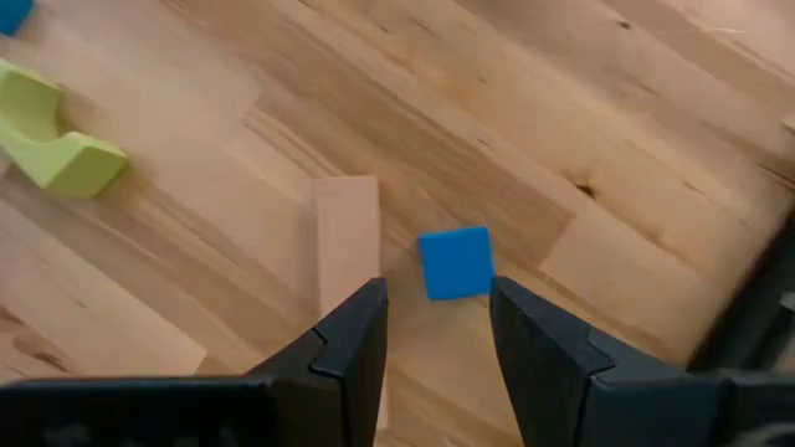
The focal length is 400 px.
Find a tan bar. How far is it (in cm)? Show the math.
Location: (345, 248)
Edges: (319, 247), (380, 245)
Apparent span = √((380 − 319)² + (247 − 245)²) = 61 px
Actual span ≈ 3.3 cm
Depth = focal length × actual span ÷ apparent span = 400 × 3.3 ÷ 61 = 21.6 cm
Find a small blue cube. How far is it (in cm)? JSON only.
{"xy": [454, 263], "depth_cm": 18.6}
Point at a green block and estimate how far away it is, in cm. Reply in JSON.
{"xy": [56, 142], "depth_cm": 18.2}
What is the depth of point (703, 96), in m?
0.221
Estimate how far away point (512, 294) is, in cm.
9.2
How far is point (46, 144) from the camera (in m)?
0.183
